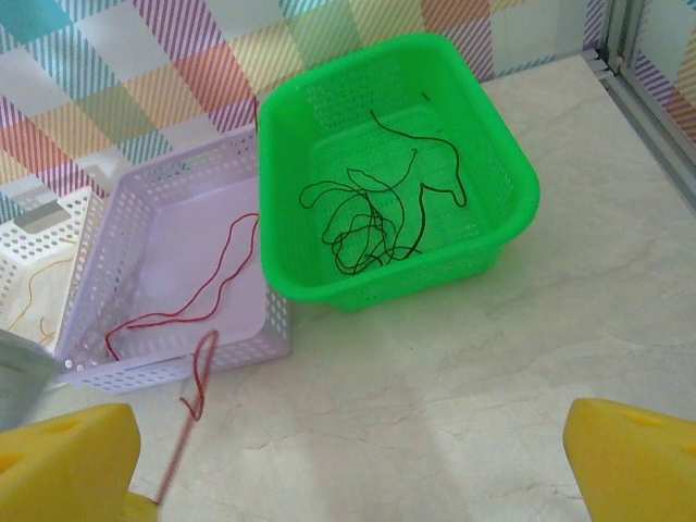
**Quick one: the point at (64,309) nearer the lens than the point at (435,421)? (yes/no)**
no

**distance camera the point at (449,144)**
549 millimeters

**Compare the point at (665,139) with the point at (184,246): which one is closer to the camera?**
the point at (665,139)

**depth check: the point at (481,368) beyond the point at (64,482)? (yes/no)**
yes

